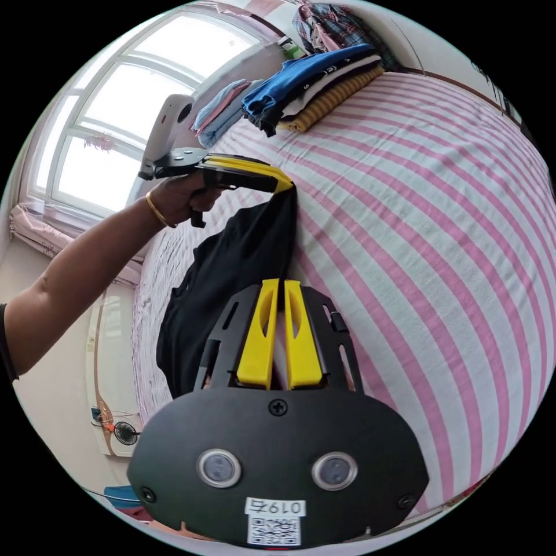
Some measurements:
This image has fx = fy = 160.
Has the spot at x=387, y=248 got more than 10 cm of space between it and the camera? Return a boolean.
true
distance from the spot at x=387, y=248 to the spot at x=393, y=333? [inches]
approx 3.5 in
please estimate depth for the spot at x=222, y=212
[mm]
446 mm.
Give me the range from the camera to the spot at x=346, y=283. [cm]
About 17.8 cm.
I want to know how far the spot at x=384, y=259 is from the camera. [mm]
Depth: 153 mm.
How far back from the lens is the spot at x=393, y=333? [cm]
Around 13.2 cm.
